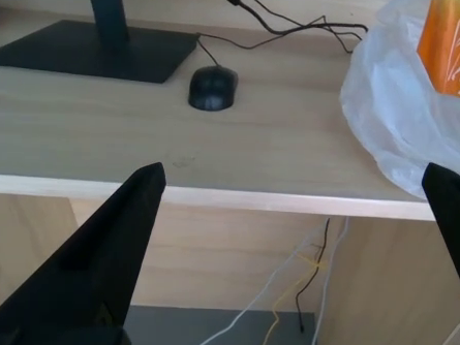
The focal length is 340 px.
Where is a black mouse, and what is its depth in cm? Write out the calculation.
Position in the image: (213, 86)
Edge pixels: (190, 84), (235, 92)
Size in the image = sqrt((235 - 190)^2 + (92 - 84)^2) = 46 px
Physical size ≈ 4.9 cm
Depth = focal length * physical size / size in the image = 340 * 4.9 / 46 = 36.2 cm
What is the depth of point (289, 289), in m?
1.053
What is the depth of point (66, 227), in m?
0.846
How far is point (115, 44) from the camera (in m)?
0.455
